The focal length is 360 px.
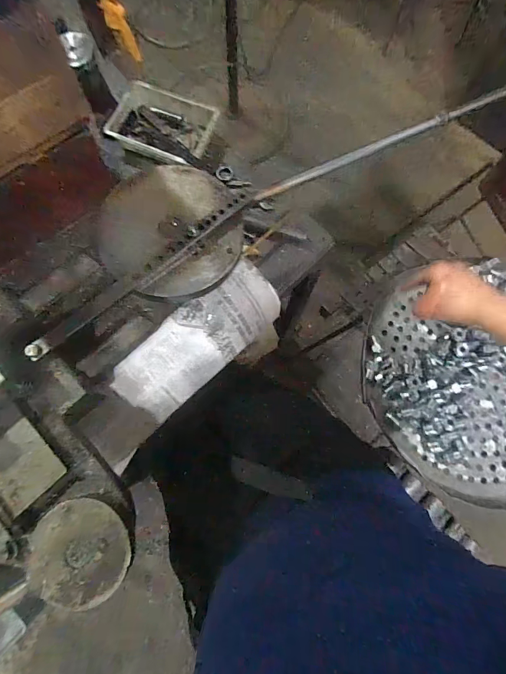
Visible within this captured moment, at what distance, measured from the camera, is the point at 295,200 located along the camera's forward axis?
4.067 ft

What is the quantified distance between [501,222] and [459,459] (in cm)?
54.9

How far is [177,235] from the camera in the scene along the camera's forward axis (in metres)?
0.470

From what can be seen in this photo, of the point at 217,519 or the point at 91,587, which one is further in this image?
the point at 217,519

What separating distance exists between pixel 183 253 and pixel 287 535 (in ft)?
1.380

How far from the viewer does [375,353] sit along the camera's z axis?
0.580 m

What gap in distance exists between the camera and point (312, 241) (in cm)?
61.8

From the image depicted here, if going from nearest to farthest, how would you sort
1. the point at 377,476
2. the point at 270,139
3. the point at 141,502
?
the point at 377,476 → the point at 141,502 → the point at 270,139

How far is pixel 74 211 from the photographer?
1.898 feet

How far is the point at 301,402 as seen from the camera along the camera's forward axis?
653mm

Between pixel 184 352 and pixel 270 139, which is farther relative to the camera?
pixel 270 139

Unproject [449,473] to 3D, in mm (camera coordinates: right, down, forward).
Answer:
(304, 212, 557)

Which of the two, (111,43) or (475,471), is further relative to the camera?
(111,43)

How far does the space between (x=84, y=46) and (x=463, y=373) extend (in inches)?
32.59

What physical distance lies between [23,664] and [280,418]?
121.3 centimetres

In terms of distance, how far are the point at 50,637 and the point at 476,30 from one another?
99.70 inches

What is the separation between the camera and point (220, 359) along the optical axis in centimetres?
59.0

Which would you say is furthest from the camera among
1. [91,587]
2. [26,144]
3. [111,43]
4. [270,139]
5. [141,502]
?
[270,139]

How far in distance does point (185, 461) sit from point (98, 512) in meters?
0.273

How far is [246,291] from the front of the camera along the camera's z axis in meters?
0.574

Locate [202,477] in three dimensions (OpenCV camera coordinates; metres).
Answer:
(-0.085, 0.237, 0.605)

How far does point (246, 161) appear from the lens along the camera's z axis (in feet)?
5.357

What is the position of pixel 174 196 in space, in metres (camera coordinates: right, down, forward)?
(-0.107, -0.193, 0.492)
